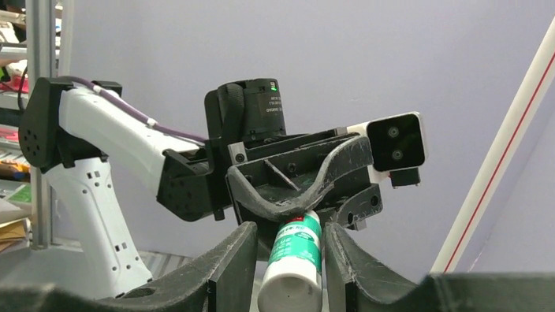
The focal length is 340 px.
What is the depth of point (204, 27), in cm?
63.7
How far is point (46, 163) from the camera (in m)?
0.428
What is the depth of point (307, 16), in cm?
64.3
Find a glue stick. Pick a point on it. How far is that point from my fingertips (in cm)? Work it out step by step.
Where the fingertips would meet: at (291, 230), depth: about 14.9 cm
Glue stick: at (296, 245), depth: about 11.7 cm
Ahead = object depth - fingertip depth = 11.7 - 14.9 = -3.2 cm
Right of the fingertips: about 0.3 cm
Down from the fingertips: about 0.1 cm
Distance = sqrt(ahead^2 + right^2 + down^2) = sqrt((-3.2)^2 + 0.3^2 + 0.1^2) = 3.2 cm
